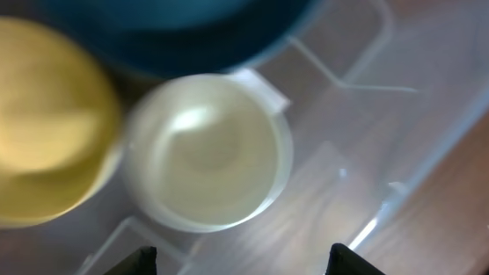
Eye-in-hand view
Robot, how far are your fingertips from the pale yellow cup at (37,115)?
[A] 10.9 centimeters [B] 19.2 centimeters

B

